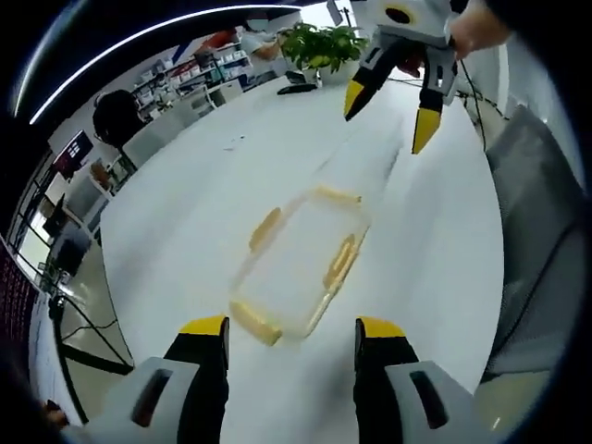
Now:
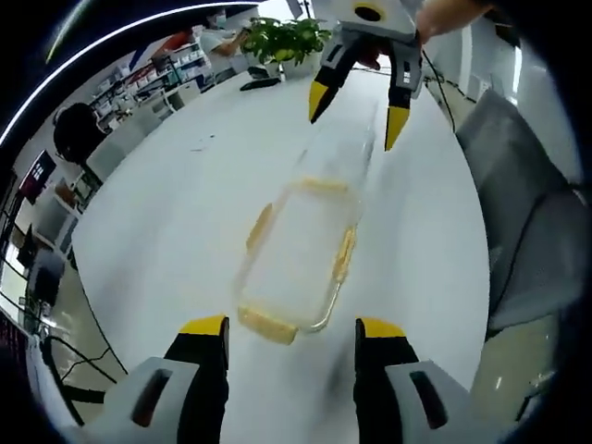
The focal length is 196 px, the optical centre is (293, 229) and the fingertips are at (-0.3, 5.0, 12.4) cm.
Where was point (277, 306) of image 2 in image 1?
[268, 307]
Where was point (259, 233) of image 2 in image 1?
[263, 235]
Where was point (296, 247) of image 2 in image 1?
[297, 252]
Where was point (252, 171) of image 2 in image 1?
[272, 175]
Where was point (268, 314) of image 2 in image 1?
[258, 314]
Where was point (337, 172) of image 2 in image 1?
[354, 182]
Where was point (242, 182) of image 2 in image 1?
[262, 185]
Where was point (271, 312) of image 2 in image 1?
[261, 312]
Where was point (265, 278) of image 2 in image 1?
[263, 279]
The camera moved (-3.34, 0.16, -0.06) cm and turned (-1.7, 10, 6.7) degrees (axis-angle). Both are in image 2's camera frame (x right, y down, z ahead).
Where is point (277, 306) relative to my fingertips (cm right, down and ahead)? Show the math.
In image 1: (268, 307)
Lens distortion: small
Without the rotation = (268, 307) rotated by (1.7, -10, -6.7) degrees = (242, 307)
Shift in x = 242 - 277 = -35 px
Pixels from centre = 242 - 293 = -51 px
Depth = (focal length * move right - pixels from centre * move ahead) / shift = (196 * (-3.34) - (-51) * (-0.06)) / (-35) = (-654.64 - 3.06) / (-35) = -657.7 / (-35) = 18.8 cm
Right of the camera ≈ -1.7 cm
Down from the camera ≈ 7.9 cm
Offset = (right, down, depth) - fingertips = (-1.7, 7.9, 18.8) - (-0.3, 5.0, 12.4) = (-1.4, 2.9, 6.4) cm
Between the fingers? no
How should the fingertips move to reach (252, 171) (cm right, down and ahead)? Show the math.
In image 1: (272, 175)
Lens distortion: too large to triangulate
Depth ≈ 31.6 cm
Right of the camera ≈ -7.0 cm
Down from the camera ≈ -9.7 cm
Offset = (right, down, depth) - fingertips = (-7.0, -9.7, 31.6) - (-0.3, 5.0, 12.4) = (-6.7, -14.7, 19.2) cm
Between the fingers? no
